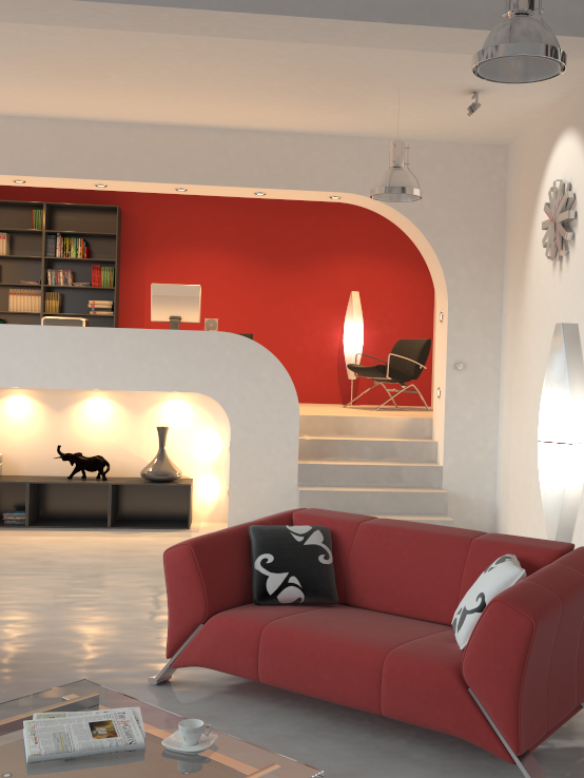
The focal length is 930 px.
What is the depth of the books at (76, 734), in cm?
292.7
